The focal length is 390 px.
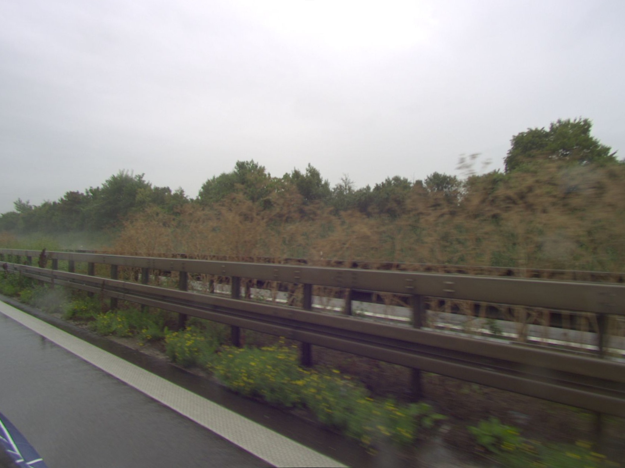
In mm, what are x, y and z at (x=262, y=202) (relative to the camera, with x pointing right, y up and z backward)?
(-5958, 3675, -46162)

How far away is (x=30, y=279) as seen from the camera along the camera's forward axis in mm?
11429

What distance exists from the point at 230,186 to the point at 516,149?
35.8m

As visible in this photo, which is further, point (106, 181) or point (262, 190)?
point (106, 181)

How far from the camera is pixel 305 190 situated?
137ft

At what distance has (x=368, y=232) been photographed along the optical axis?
521 centimetres

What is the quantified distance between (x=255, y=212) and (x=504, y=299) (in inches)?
1705

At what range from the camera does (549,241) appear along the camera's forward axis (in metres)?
3.83

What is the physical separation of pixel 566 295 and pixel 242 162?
165 feet

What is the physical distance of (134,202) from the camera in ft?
230

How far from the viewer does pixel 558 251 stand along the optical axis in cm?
362

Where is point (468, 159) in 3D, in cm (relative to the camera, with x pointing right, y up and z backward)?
(176, 82, -440)

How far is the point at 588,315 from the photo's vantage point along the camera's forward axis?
102 inches

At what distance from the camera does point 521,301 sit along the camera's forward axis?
2.74m

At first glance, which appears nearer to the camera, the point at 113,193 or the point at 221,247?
the point at 221,247

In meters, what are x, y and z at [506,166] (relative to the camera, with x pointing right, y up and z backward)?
(16.43, 5.59, -33.11)

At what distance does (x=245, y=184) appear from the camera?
4885 cm

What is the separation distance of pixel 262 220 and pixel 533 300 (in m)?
44.0

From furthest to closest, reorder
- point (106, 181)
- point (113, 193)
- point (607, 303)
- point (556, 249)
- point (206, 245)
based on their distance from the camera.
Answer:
point (106, 181) → point (113, 193) → point (206, 245) → point (556, 249) → point (607, 303)

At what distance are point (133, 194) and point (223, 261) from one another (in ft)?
234

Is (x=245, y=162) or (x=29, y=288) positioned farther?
(x=245, y=162)

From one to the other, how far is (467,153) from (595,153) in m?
29.9

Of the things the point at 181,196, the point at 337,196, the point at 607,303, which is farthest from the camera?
the point at 181,196
